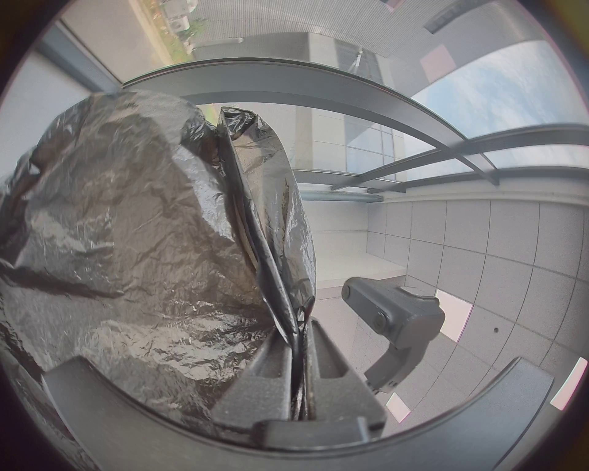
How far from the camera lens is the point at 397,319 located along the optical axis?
0.355 feet

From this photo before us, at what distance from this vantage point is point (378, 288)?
0.16 meters
